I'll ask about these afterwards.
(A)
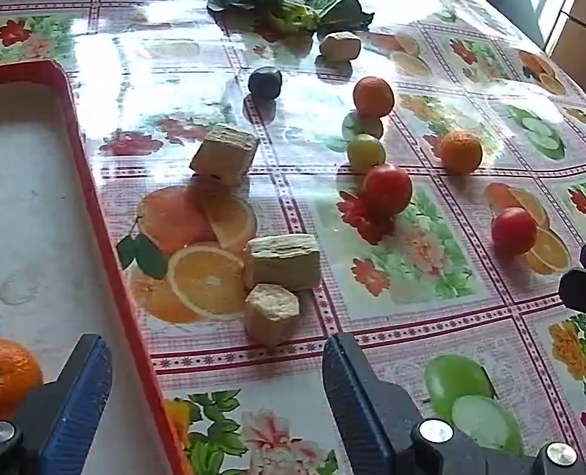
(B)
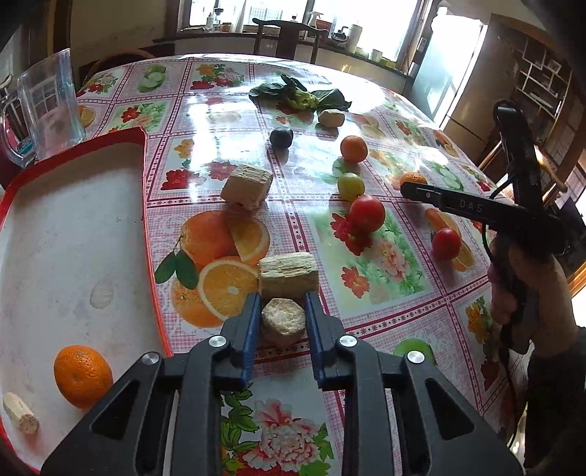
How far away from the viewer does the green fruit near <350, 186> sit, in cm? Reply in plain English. From where the picture was taken, the green fruit near <350, 186> is about 19.3 cm away.
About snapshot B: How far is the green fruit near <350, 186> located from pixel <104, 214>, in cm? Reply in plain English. The actual distance between the green fruit near <350, 186> and pixel <104, 214> is close to 21.8 cm.
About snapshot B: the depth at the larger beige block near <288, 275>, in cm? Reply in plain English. The larger beige block near <288, 275> lies at roughly 12.2 cm from the camera.
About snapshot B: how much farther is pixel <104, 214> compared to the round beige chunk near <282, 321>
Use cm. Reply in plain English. How much farther pixel <104, 214> is than the round beige chunk near <282, 321> from the camera: 3.4 cm.
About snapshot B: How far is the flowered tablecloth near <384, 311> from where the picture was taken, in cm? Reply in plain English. Seen from the camera, the flowered tablecloth near <384, 311> lies at a depth of 14.4 cm.
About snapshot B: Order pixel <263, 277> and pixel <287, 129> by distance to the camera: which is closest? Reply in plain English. Measured from the camera, the closer of pixel <263, 277> and pixel <287, 129> is pixel <263, 277>.
